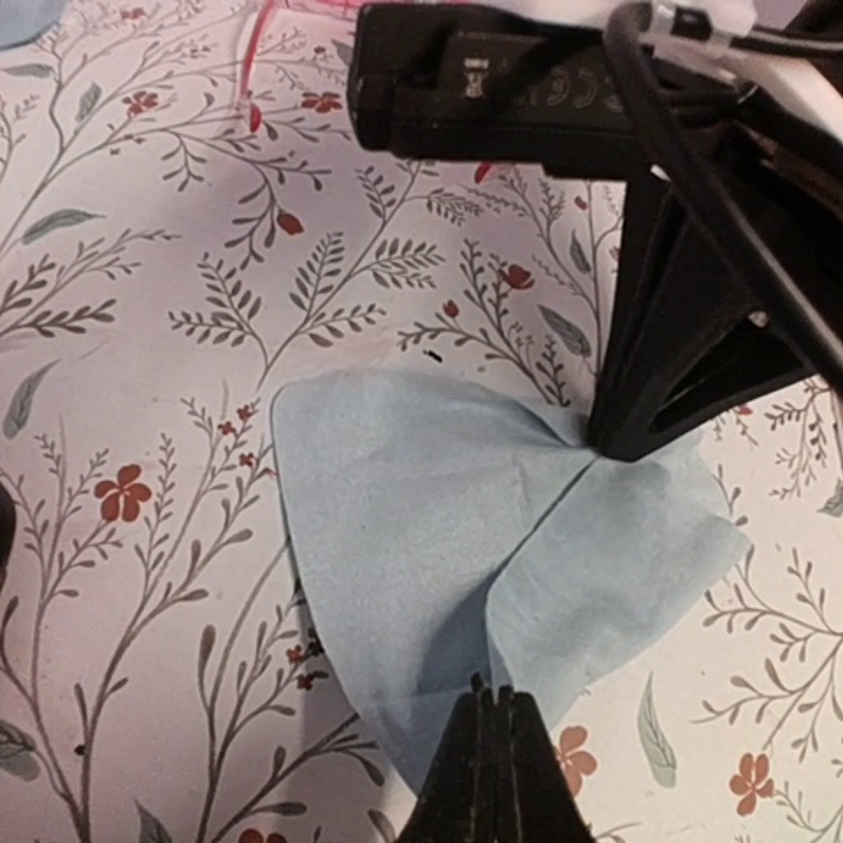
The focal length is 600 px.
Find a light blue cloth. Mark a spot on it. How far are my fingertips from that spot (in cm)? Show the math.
Where the fingertips would meet: pixel (495, 716), depth: about 9.4 cm
Light blue cloth: pixel (469, 543), depth: about 14.9 cm
Ahead = object depth - fingertip depth = 14.9 - 9.4 = 5.5 cm
Right of the fingertips: about -0.6 cm
Down from the fingertips: about -1.9 cm
Straight-line distance = sqrt(ahead^2 + right^2 + down^2) = sqrt(5.5^2 + (-0.6)^2 + (-1.9)^2) = 5.8 cm
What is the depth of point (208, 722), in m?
0.105
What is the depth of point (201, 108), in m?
0.194
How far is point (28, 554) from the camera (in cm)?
10.5
